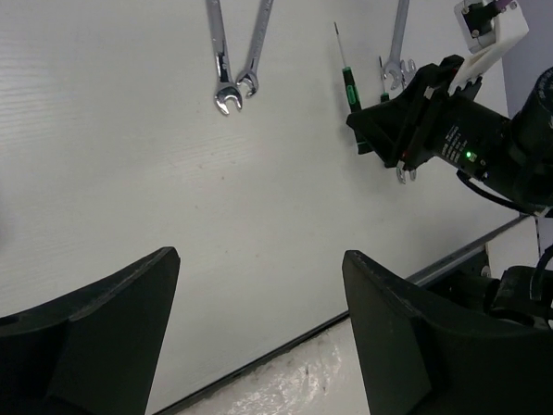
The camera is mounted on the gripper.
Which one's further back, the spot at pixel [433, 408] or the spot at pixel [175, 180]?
the spot at pixel [175, 180]
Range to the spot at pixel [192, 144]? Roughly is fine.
approximately 339 millimeters
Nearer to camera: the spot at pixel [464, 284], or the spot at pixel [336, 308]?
the spot at pixel [336, 308]
